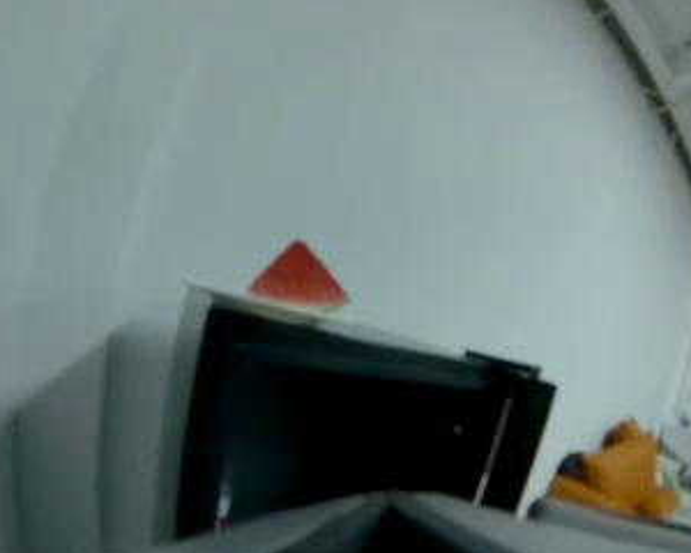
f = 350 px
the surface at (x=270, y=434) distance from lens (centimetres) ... 57
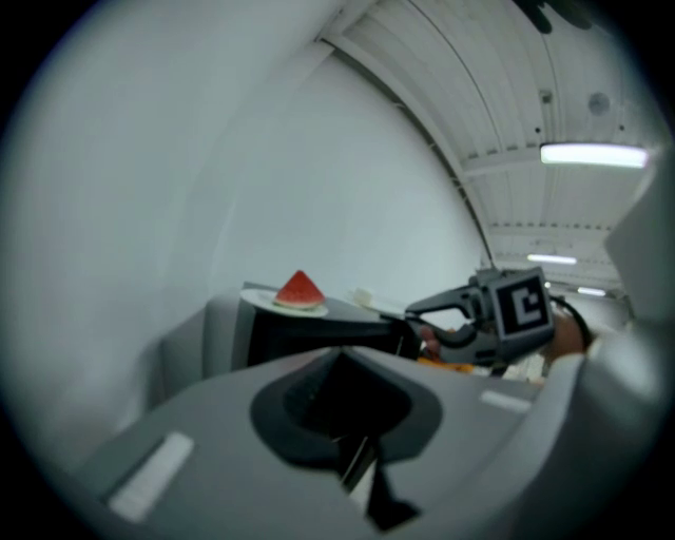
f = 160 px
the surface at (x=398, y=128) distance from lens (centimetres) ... 97
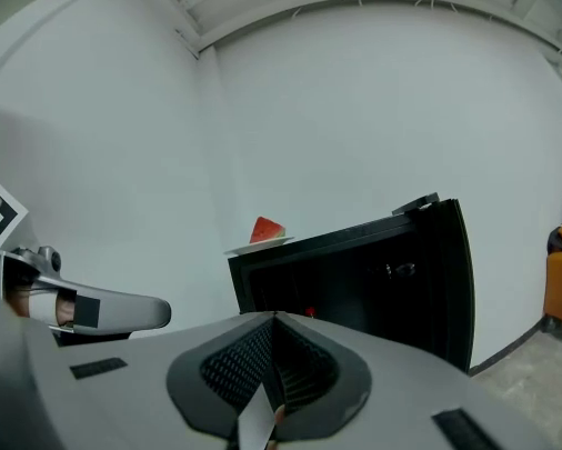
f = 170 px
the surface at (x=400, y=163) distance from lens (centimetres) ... 59
